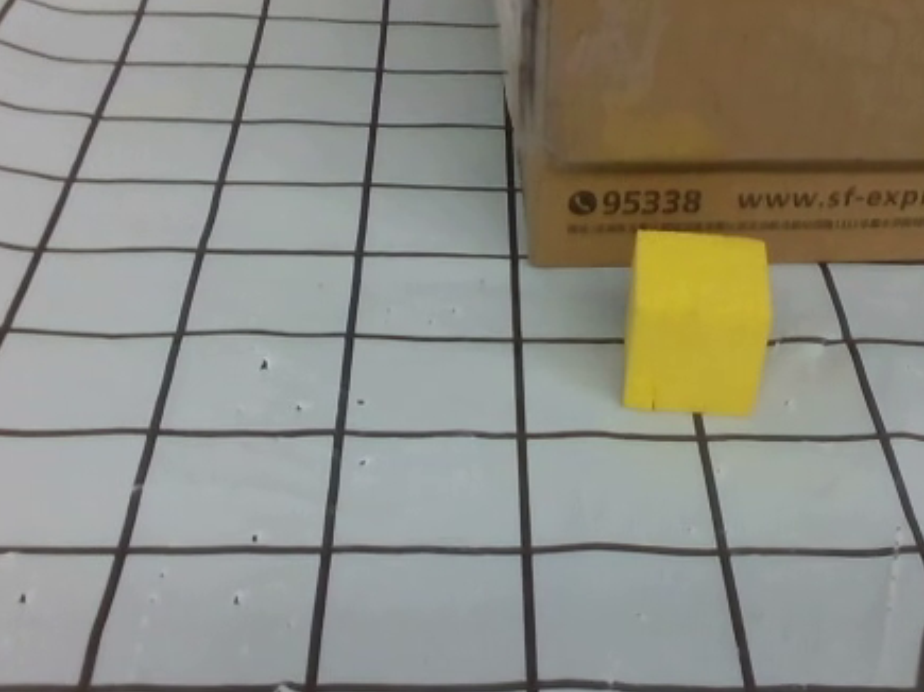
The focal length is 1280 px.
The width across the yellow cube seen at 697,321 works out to four centimetres.
